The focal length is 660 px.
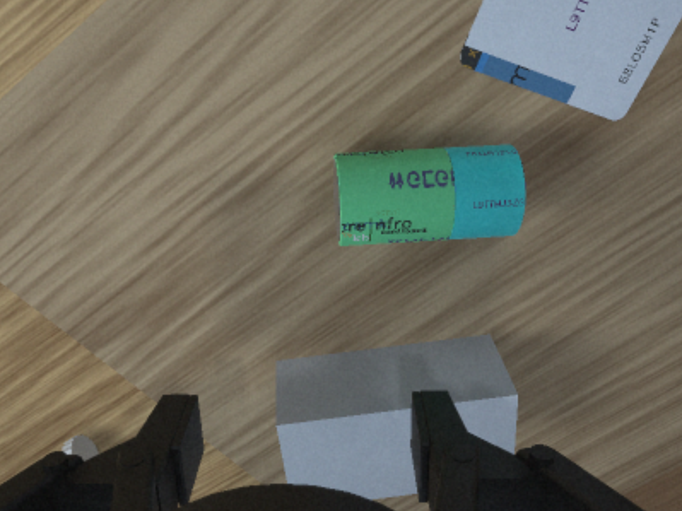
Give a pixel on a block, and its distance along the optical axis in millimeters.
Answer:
[370, 411], 203 millimeters

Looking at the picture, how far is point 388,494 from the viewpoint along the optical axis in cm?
22.2

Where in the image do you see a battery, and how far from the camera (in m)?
(428, 193), 0.173 m

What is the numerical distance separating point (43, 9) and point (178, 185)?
5.7 centimetres

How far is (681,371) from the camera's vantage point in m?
0.248

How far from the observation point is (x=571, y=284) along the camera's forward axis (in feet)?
0.731

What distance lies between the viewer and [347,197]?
0.564 ft

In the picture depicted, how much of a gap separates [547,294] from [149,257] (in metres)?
0.132

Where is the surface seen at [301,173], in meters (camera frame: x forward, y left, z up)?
(0.194, 0.012, 0.024)

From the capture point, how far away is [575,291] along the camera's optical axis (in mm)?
224

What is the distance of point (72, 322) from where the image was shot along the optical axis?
0.213 m

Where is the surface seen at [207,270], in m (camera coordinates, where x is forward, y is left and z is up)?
(0.208, 0.042, -0.005)

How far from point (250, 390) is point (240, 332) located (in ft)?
0.085

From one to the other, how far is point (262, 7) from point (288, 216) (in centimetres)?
6.1

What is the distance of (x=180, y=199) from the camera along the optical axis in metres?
0.194

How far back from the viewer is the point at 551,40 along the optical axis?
0.589ft
